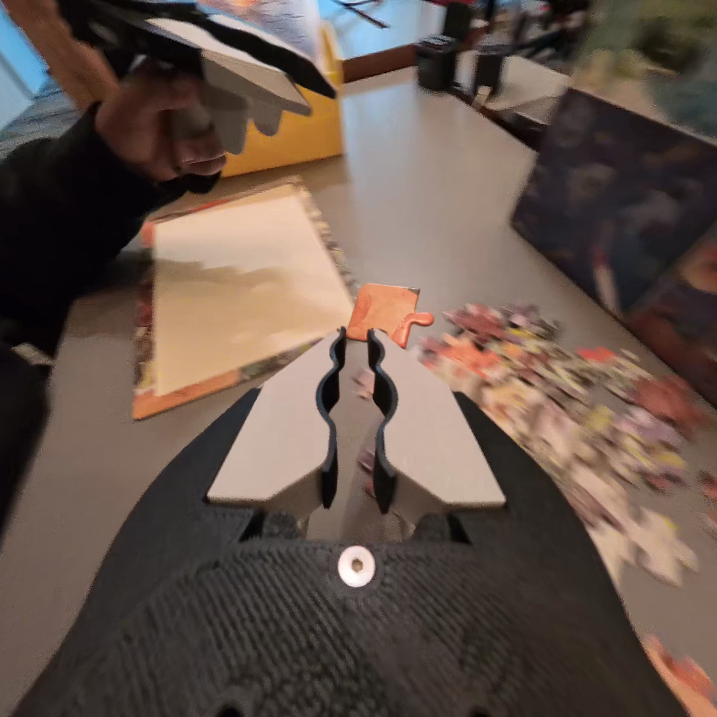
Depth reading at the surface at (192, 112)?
0.225 m
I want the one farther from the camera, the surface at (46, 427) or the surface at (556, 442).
the surface at (46, 427)
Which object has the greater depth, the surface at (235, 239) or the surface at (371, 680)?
the surface at (235, 239)
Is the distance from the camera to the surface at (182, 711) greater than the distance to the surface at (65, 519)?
nope
